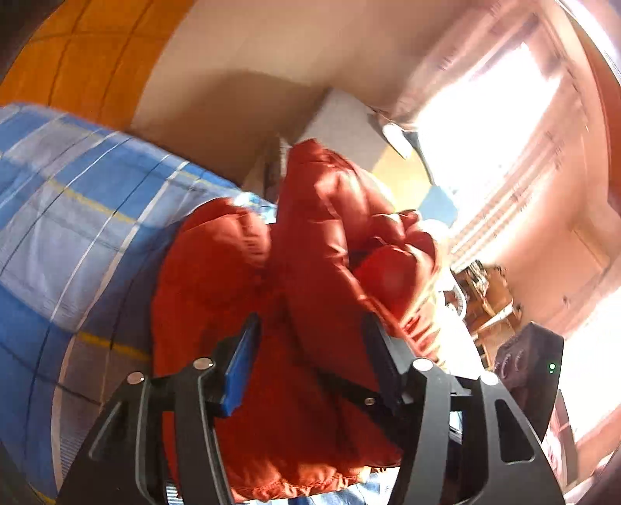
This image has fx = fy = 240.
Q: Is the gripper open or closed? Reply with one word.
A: Open
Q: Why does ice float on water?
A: Ice floats because it is less dense than liquid water.
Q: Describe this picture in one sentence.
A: Black gripper fingers are in front of a crumpled red puffy piece of fabric on a blue plaid bed, with bright curtained windows in the background.
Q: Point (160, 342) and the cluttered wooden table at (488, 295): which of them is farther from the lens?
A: The cluttered wooden table at (488, 295).
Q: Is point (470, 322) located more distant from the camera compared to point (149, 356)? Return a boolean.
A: True
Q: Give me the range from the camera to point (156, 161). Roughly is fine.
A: 32 centimetres.
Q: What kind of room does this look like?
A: It looks like a bedroom with a bed and bright windows.
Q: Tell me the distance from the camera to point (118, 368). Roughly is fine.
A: 12 centimetres.
